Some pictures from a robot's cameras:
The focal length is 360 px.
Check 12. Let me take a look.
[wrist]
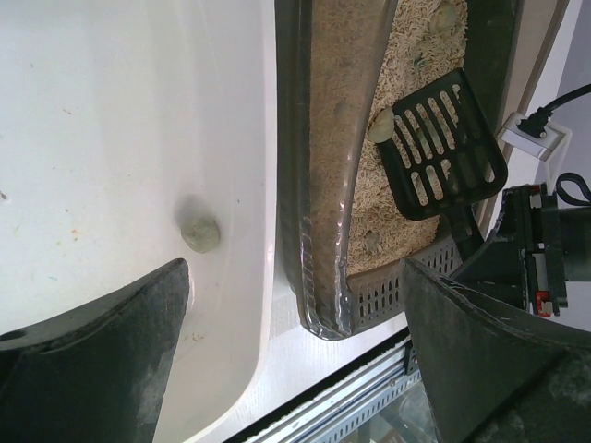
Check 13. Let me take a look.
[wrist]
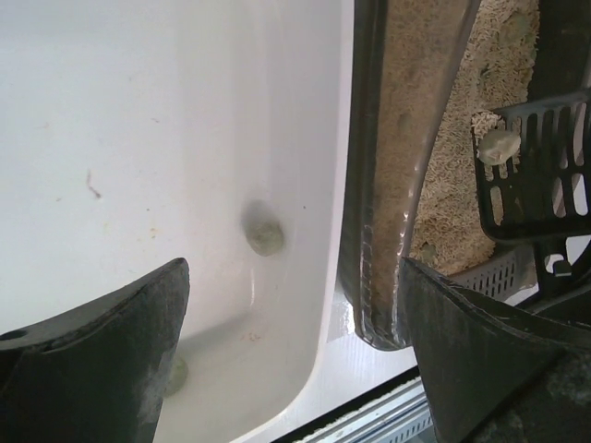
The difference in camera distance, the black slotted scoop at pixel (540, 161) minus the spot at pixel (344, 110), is 0.085 metres.
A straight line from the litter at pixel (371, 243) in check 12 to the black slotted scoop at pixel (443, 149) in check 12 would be 0.120 metres long.
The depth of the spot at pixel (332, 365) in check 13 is 0.411 metres.
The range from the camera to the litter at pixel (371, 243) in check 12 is 0.386 metres.
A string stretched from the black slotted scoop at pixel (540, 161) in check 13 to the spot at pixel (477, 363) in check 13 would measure 0.278 metres.
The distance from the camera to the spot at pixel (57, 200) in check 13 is 0.224 metres.
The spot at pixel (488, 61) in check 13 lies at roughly 0.344 metres from the camera.
